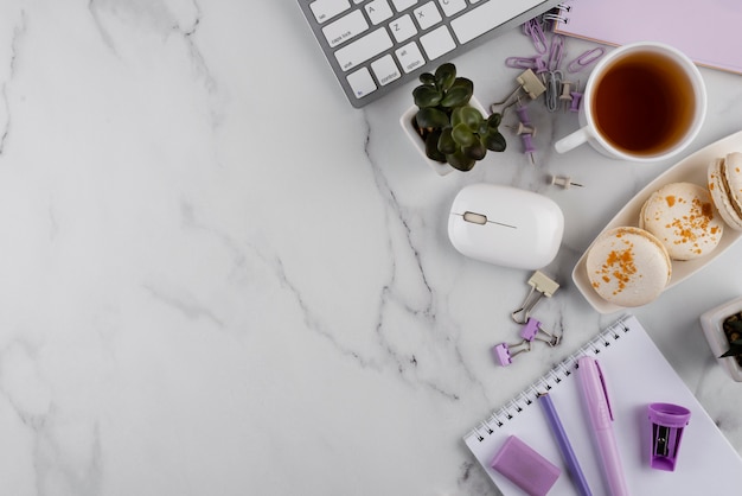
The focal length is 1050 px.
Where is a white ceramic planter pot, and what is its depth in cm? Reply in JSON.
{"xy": [422, 144], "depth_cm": 71.3}
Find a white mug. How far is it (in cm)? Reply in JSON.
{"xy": [640, 105], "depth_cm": 72.1}
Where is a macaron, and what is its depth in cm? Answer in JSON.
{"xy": [628, 266], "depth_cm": 69.7}
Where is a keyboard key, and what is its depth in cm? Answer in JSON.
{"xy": [363, 49], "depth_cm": 71.8}
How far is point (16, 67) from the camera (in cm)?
74.6
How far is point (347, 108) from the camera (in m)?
0.74
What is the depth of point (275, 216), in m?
0.75
